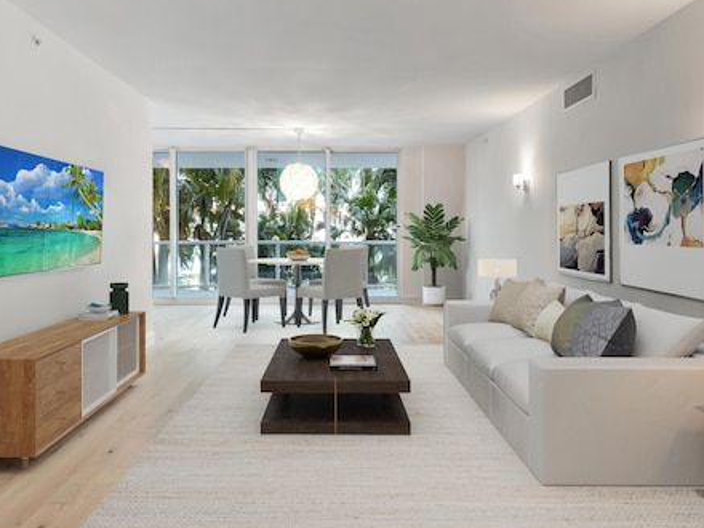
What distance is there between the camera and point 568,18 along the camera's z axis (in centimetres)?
382

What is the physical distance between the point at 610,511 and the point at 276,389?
6.21 ft

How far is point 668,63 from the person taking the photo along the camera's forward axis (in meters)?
3.84

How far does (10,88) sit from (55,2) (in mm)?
579

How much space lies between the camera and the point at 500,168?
778 cm

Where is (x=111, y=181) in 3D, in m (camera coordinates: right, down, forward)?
(-2.06, -0.71, 5.22)

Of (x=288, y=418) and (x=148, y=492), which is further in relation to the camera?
(x=288, y=418)

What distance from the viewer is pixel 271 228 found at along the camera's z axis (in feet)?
32.9

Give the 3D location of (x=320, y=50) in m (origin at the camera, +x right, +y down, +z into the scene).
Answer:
(-0.23, -1.59, 4.52)

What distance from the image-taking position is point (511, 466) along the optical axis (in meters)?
3.23

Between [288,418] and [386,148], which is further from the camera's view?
[386,148]

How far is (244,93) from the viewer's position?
5919mm

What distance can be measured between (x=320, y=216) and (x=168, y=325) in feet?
11.0

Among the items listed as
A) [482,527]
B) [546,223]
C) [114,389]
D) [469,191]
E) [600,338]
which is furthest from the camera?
[469,191]

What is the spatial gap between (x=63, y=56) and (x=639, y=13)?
3849 mm

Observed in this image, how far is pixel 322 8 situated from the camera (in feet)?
12.0

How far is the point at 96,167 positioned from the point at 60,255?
106 centimetres

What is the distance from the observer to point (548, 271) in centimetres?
601

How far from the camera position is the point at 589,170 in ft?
16.3

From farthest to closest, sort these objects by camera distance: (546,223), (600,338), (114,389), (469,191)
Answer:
(469,191) > (546,223) > (114,389) > (600,338)

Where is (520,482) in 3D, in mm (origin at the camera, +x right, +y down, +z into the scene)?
(816, 1055, 3023)

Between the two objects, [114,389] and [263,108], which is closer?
[114,389]

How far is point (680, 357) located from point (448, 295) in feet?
22.7
